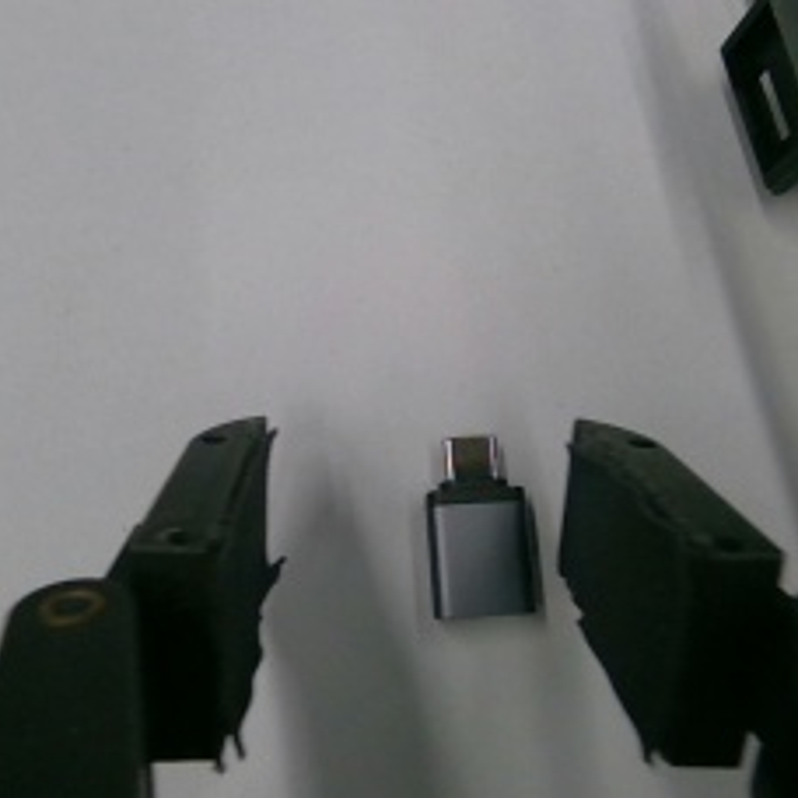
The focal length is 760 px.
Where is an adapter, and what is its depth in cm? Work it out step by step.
Location: (484, 582)
Endpoints: (475, 437), (486, 615)
Apparent size = sqrt((486 - 475)**2 + (615 - 437)**2) = 178 px
True size ~ 2.6 cm
Distance = focal length * true size / apparent size = 760 * 2.6 / 178 = 11.1 cm
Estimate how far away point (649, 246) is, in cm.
12.5
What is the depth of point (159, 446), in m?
0.122
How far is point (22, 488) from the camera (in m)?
0.121
